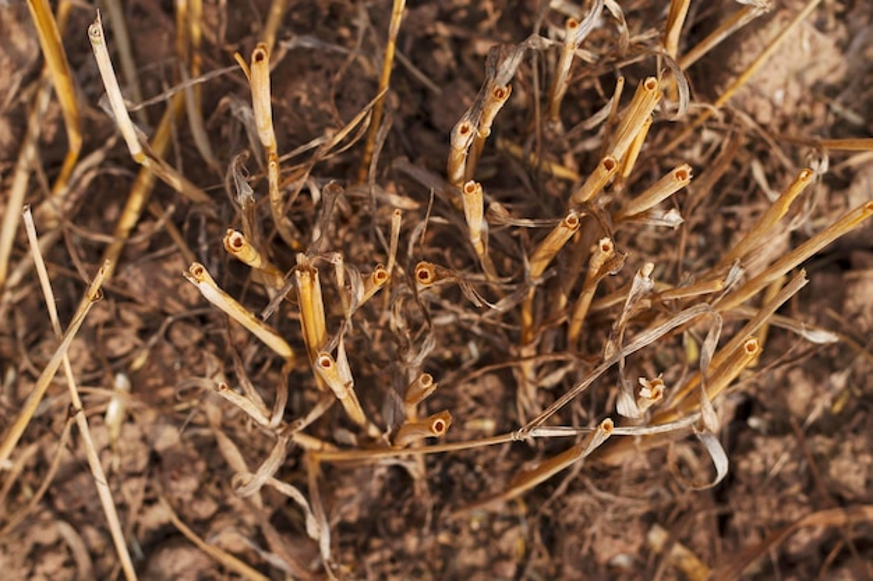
[request] Distance, the bent straw seen at (128, 124) to the dry wheat stem seen at (614, 360) (inches)? Roughly is fine. Reply in plain English.
[reply] In the real scene, the bent straw seen at (128, 124) and the dry wheat stem seen at (614, 360) are separated by 5 inches, point to point.
